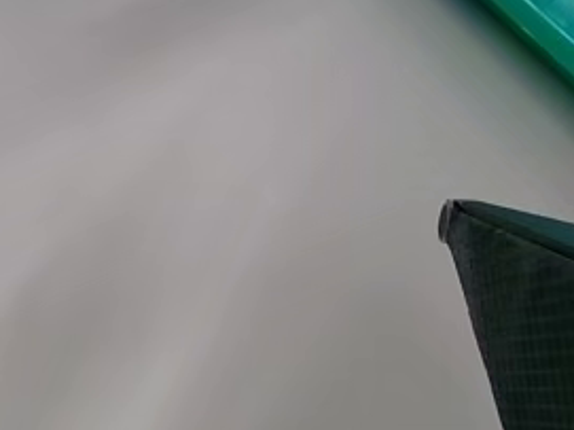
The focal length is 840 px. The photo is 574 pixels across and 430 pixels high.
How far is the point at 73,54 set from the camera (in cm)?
27.0

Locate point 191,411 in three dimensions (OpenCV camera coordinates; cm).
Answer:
(-2.0, 4.1, 17.7)

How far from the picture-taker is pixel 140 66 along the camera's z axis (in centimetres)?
26.9

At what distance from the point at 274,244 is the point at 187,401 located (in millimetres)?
53

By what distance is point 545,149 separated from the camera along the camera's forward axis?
259 mm

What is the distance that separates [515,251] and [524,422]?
0.017m

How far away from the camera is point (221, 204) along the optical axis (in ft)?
0.741

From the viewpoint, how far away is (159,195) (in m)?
0.225

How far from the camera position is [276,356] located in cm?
19.1

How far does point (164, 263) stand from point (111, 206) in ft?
0.081

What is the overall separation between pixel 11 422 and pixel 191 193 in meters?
0.083

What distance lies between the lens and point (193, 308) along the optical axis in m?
0.198

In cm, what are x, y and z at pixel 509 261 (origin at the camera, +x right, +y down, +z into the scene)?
(2.3, 0.5, 9.4)

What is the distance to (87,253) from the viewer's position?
20.5 cm

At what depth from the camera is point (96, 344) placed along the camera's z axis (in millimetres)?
186

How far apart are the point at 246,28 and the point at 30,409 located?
167mm

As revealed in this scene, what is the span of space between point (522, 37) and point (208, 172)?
0.439 feet

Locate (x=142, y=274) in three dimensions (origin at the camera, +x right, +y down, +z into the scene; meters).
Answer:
(-0.035, 0.015, 0.203)
